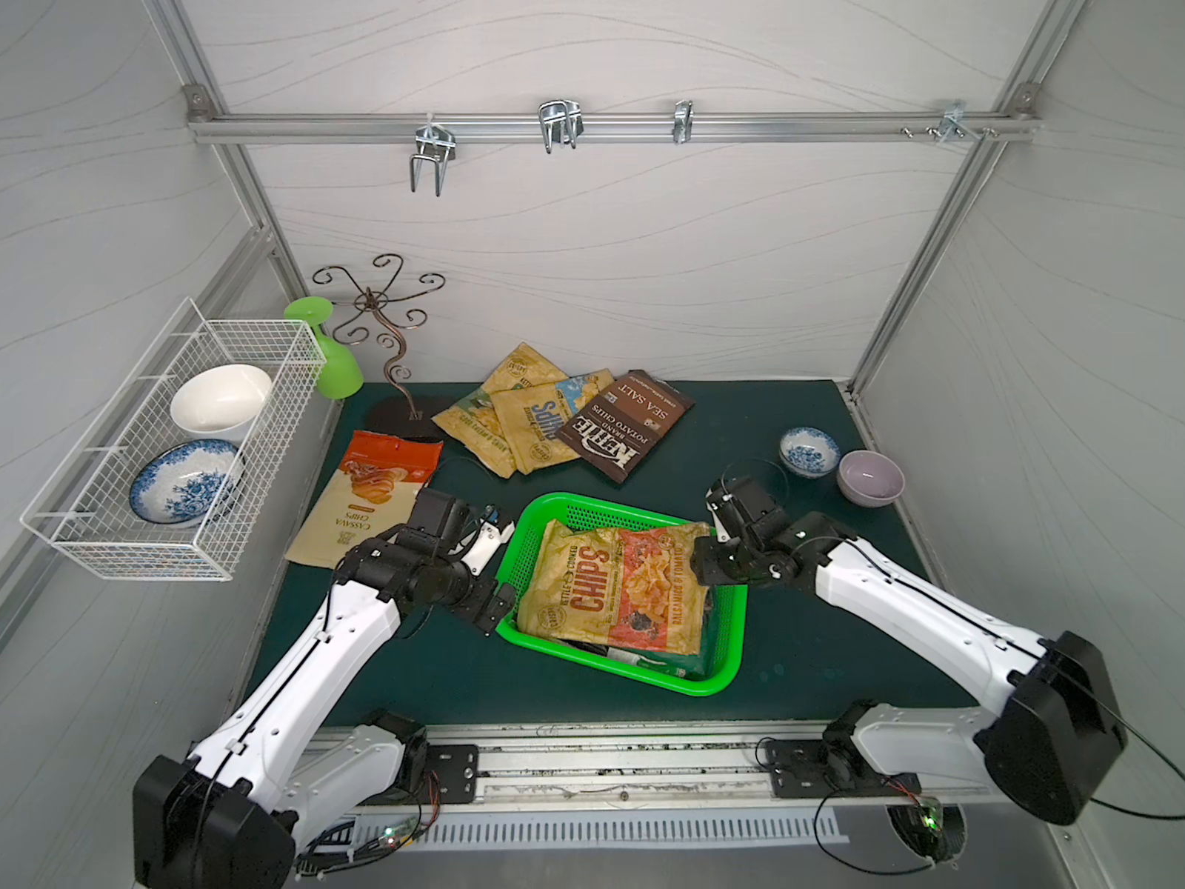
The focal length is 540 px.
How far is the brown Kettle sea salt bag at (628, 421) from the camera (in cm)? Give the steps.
Opposite edges: (595, 393), (662, 449)
Real size: about 19.3 cm
Size in the image = sqrt((662 - 595)^2 + (449 - 393)^2) = 87 px
Distance from the camera = focal length * real size / size in the image = 540 * 19.3 / 87 = 119.8 cm
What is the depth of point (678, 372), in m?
1.25
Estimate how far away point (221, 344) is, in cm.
79.6
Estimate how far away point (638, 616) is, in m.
0.85
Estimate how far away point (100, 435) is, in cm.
62.9
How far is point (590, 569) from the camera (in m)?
0.91
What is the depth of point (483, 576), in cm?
70.0
